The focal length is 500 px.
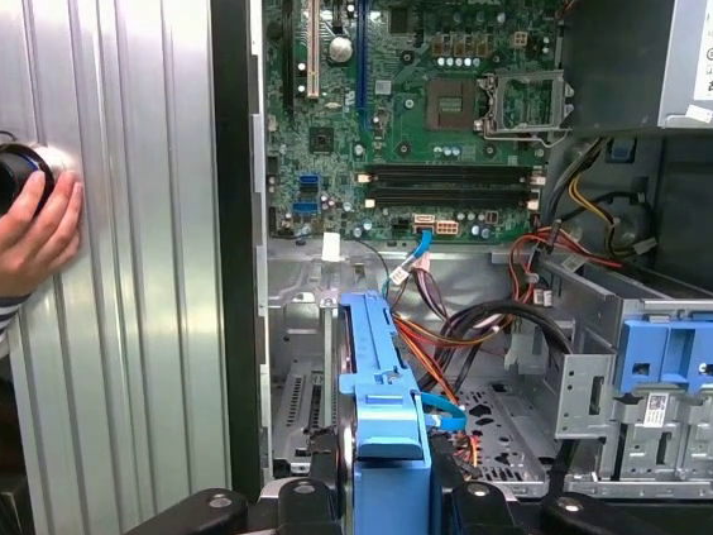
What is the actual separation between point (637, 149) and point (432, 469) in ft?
1.383

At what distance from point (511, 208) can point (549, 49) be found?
0.434 ft

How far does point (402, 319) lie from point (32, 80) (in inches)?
15.24

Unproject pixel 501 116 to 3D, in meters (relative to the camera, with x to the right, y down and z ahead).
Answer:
(0.121, -0.125, 0.420)

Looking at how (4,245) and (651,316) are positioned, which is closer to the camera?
(651,316)

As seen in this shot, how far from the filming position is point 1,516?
629 millimetres

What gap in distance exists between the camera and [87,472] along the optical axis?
0.515 m

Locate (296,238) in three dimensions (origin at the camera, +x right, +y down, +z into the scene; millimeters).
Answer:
(-54, -26, 446)

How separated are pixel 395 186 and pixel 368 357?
10.75 inches

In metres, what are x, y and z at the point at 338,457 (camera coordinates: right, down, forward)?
(-0.005, 0.051, 0.135)

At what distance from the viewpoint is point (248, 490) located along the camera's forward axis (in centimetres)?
32.5

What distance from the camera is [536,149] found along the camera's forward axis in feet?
1.425

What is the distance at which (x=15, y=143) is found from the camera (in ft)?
1.389

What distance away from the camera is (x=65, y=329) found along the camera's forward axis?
0.485 metres

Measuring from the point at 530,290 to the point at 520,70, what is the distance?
185 millimetres

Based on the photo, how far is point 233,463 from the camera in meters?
0.321

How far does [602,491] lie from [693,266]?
0.621 ft

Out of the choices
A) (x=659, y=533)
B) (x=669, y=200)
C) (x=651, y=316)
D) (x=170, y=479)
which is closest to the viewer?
(x=659, y=533)

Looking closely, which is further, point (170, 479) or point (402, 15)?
point (170, 479)

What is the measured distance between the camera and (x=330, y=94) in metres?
0.420

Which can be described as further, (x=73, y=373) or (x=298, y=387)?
(x=73, y=373)

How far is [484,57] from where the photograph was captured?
1.363 ft

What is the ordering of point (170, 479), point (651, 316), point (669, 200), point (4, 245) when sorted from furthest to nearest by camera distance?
point (170, 479) → point (669, 200) → point (4, 245) → point (651, 316)
